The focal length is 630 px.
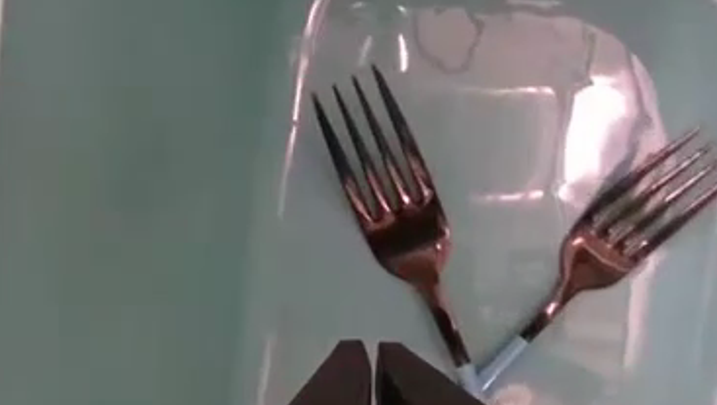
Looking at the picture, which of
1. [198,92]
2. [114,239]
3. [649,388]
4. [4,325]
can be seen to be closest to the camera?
[4,325]

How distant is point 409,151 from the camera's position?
0.652ft

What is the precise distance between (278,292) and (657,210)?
0.12 m

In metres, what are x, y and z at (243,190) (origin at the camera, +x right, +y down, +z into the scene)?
(-0.035, -0.003, 0.188)

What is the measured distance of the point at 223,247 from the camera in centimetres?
18.0

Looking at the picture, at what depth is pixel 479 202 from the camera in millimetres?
201

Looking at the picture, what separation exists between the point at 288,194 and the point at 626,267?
0.348ft

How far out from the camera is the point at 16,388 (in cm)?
10.3

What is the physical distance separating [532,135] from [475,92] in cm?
2.2

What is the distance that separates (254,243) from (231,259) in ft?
0.05

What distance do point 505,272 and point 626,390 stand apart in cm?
5.2

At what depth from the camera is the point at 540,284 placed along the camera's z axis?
20.0 centimetres

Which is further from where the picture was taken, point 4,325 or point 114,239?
point 114,239

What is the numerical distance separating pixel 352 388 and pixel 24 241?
0.06m

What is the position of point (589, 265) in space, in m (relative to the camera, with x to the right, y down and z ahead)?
(0.070, 0.019, 0.198)

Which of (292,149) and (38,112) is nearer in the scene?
(38,112)

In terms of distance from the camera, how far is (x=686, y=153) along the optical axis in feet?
0.65

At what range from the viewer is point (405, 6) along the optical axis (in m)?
0.20

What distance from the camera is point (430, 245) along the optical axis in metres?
0.20

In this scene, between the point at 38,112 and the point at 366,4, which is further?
the point at 366,4

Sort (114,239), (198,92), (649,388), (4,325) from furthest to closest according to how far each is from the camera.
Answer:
(649,388), (198,92), (114,239), (4,325)

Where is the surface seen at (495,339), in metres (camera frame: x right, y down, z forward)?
(0.043, 0.044, 0.201)

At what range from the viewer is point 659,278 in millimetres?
197
